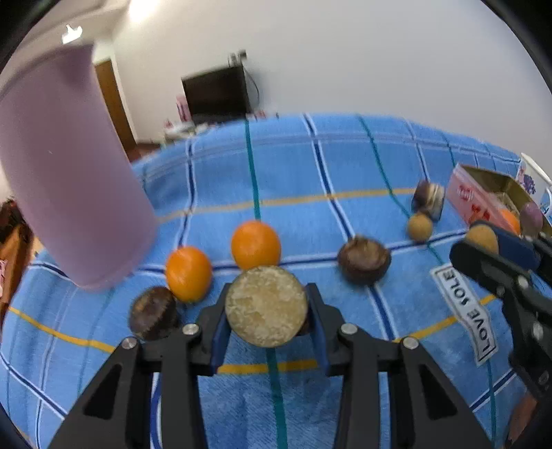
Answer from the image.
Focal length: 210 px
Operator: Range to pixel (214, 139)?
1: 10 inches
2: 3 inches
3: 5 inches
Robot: 1
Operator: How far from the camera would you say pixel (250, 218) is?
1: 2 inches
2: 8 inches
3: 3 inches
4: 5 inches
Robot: 2
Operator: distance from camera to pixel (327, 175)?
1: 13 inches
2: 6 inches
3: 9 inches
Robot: 3
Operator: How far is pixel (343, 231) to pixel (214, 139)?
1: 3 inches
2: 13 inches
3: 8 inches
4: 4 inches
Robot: 3
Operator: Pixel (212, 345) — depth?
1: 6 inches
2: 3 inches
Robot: 2
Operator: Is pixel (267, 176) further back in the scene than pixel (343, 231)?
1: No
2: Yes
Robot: 2
